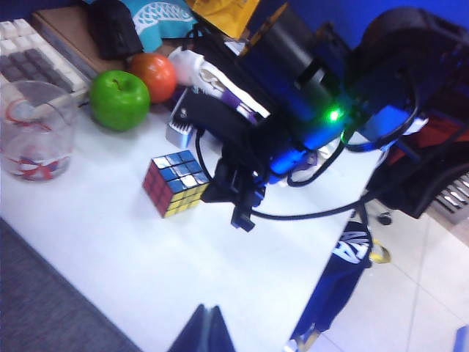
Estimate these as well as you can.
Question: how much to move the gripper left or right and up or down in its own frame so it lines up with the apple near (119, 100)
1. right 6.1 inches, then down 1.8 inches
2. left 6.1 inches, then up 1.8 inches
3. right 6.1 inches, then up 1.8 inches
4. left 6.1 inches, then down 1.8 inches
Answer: 4

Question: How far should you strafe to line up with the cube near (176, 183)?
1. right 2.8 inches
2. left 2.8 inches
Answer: 2

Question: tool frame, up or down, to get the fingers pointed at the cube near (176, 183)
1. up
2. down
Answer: 2

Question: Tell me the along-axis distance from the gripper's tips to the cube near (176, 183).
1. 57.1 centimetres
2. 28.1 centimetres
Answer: 2

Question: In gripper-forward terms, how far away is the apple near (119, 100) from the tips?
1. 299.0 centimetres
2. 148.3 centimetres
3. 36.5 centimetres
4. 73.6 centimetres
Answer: 3

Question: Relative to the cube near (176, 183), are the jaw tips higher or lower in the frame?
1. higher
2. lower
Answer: 2

